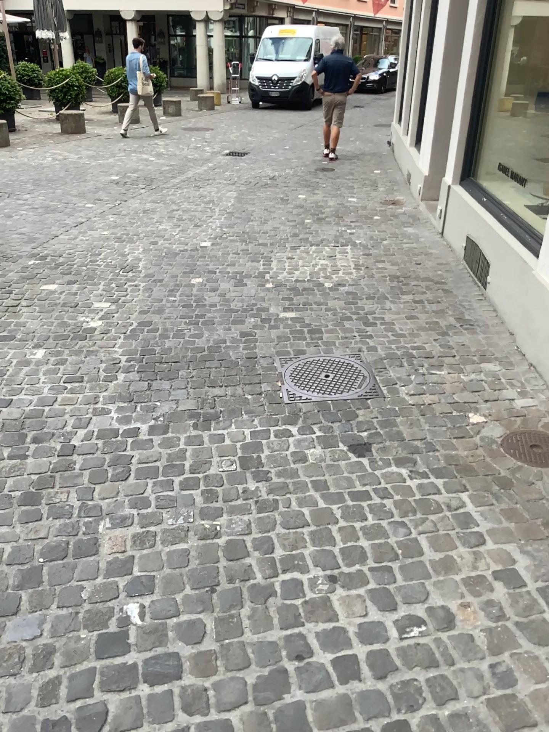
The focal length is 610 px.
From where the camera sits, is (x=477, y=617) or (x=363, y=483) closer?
(x=477, y=617)

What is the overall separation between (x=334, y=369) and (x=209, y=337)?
0.84 metres

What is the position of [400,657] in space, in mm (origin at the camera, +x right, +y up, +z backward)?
(360, -851, -1722)

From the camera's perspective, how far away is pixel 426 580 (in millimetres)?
1981

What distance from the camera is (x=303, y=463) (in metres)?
2.57

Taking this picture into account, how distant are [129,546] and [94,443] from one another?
71 centimetres

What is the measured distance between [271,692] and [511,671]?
67 cm

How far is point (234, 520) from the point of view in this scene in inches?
88.6

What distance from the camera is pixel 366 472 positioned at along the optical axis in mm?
2523

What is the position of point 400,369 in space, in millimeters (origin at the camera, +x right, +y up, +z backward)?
(701, -60, -3350)

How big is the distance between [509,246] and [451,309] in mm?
535

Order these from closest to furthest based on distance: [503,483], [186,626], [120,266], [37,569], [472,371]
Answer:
[186,626] < [37,569] < [503,483] < [472,371] < [120,266]

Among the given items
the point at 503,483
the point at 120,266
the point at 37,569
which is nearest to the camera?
the point at 37,569

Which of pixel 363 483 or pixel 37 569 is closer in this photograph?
pixel 37 569

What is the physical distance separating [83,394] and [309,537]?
1.51m

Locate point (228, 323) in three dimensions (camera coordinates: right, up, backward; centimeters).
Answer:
(-29, 23, -392)

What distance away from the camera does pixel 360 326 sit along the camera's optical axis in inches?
152

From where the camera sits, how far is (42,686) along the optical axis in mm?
1659

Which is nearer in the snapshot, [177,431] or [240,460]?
[240,460]

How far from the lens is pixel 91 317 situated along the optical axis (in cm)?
399

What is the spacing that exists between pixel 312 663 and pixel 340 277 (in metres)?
3.33

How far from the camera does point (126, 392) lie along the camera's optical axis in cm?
313

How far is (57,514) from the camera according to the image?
227cm
